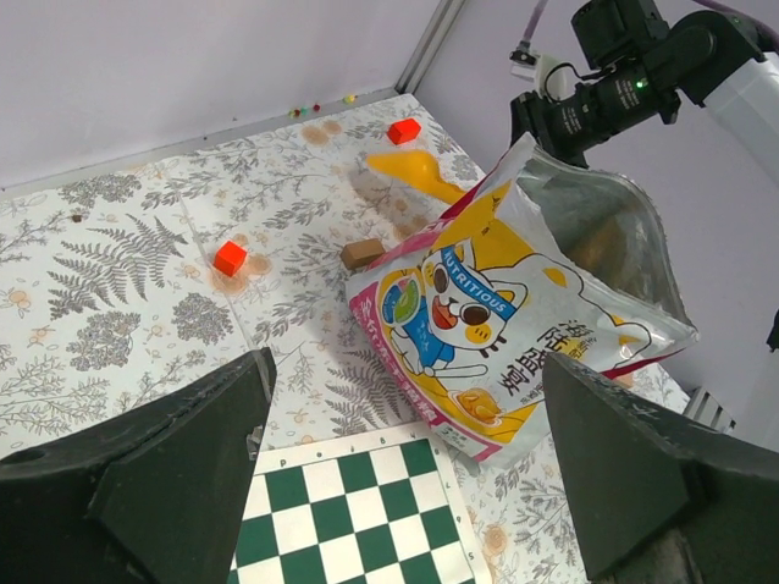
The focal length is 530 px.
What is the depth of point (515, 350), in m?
0.479
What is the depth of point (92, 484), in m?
0.068
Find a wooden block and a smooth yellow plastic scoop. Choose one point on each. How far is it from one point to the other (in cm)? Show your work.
Wooden block: pixel (359, 253), depth ~ 66.2 cm
Smooth yellow plastic scoop: pixel (409, 165), depth ~ 81.9 cm
Difference in the image plane ~ 16.2 cm
Depth difference = 81.9 - 66.2 = 15.7 cm
Distance = sqrt(difference in the image plane**2 + depth difference**2) = sqrt(16.2**2 + 15.7**2) = 22.6 cm
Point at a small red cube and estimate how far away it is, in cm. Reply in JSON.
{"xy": [402, 132], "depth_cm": 83.7}
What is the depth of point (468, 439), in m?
0.545
